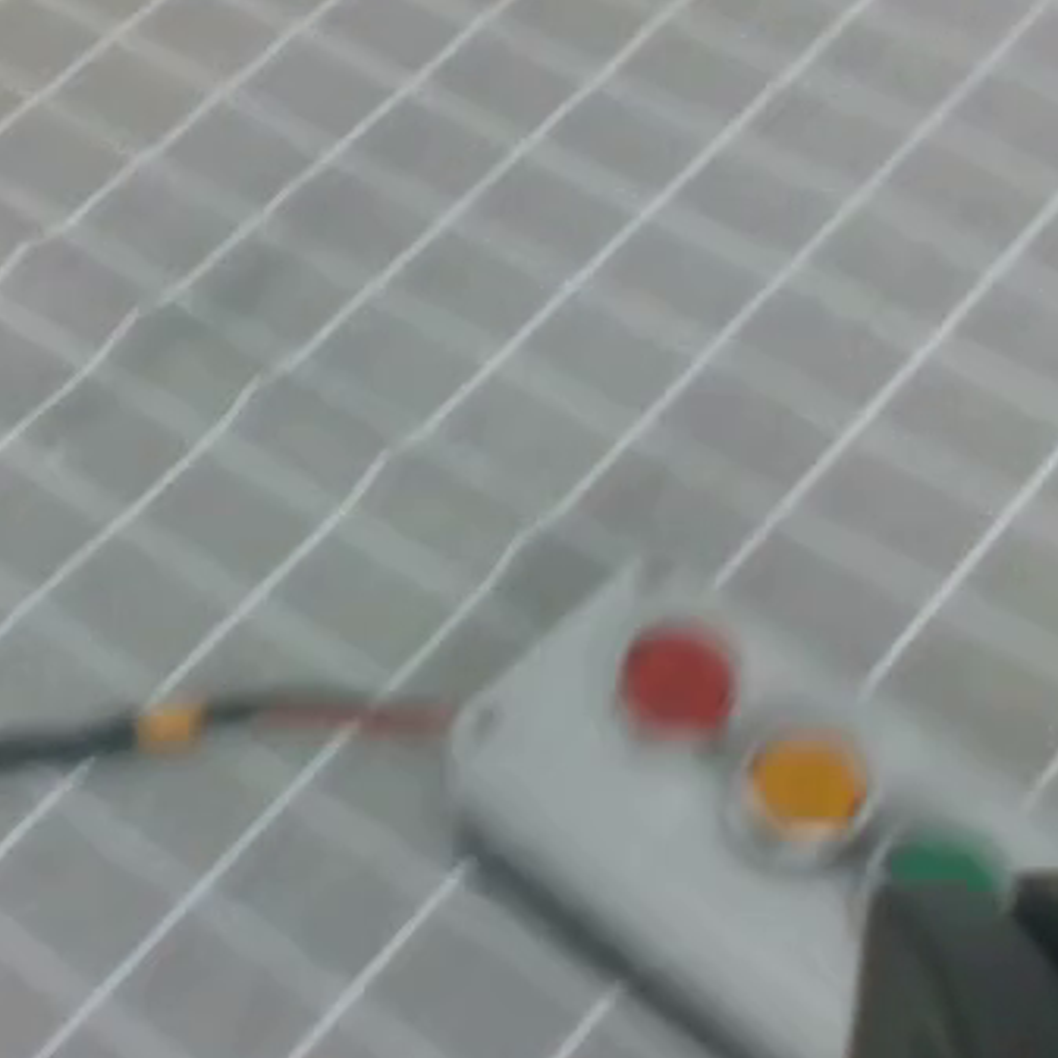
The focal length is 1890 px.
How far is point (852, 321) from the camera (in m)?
0.55
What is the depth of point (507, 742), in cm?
42.0
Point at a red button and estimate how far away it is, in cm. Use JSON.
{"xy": [676, 679], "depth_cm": 41.3}
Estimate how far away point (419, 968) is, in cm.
45.5
